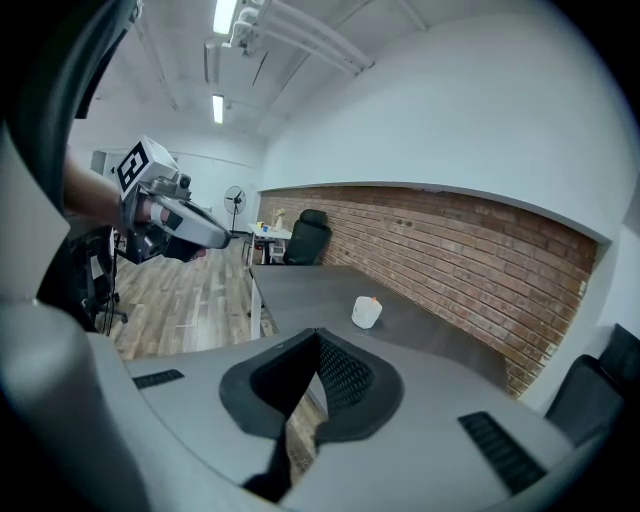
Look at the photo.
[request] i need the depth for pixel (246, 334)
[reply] 3.7 ft.
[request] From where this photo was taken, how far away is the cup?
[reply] 1.6 ft.
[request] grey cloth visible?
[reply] No.
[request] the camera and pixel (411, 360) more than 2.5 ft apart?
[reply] No.
